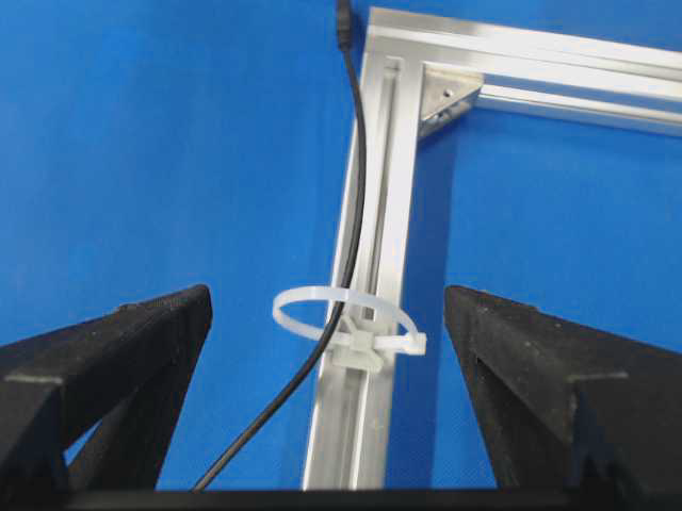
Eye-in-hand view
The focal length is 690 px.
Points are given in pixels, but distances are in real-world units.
pixel (196,386) to pixel (107,73) straight line	17 cm
pixel (107,73)/pixel (18,423) closer to camera	Pixel (18,423)
deeper of pixel (556,200) and pixel (196,386)	Pixel (556,200)
pixel (674,115) camera distance	34 cm
pixel (384,363) to pixel (600,418) dist	18 cm
closest between pixel (600,418) and pixel (384,363)	Pixel (600,418)
